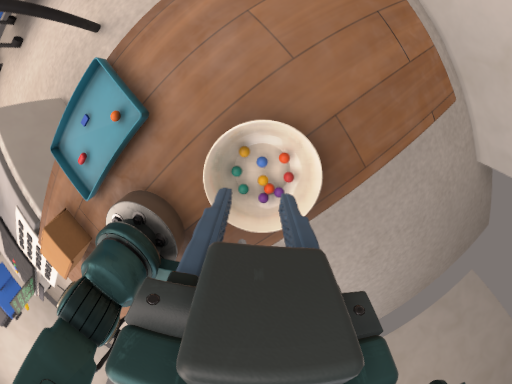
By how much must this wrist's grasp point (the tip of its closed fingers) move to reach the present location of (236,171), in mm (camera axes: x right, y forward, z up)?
(-26, 101, 35)

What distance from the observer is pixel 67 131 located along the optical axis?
25.2 cm

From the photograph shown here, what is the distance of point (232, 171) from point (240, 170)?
0.011m

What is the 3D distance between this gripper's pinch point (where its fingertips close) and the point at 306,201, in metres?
0.120

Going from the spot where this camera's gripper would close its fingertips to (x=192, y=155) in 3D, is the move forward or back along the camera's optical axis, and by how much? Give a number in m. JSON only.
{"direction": "forward", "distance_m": 0.114}

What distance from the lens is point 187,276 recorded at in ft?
0.231

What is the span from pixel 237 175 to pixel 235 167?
0.037 ft

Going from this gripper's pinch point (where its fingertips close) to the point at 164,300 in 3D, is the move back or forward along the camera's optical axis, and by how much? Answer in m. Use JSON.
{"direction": "back", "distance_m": 0.118}

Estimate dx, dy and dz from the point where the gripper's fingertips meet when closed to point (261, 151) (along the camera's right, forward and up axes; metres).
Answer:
(0.008, 0.105, 0.063)

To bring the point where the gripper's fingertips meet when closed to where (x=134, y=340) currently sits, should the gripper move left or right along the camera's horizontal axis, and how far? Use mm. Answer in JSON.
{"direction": "left", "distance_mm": 32}

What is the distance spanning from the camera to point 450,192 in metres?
1.194

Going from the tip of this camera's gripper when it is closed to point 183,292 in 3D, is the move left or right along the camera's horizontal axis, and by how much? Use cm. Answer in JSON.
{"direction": "left", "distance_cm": 2.3}

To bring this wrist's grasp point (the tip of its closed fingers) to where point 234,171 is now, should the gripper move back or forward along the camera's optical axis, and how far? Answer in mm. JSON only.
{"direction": "forward", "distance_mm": 101}

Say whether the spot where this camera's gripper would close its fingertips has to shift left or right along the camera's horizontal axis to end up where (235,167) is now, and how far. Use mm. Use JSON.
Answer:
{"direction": "left", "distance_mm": 28}

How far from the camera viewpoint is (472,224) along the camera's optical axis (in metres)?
1.361

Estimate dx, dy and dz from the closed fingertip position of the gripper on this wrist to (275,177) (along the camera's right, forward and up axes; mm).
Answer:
(28, 120, 28)

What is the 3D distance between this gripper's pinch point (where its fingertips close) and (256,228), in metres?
0.115

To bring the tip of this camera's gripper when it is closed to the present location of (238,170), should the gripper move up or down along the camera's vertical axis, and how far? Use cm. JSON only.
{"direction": "up", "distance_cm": 3.6}

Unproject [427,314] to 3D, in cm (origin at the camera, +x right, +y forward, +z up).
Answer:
(283.5, 195.4, -202.5)
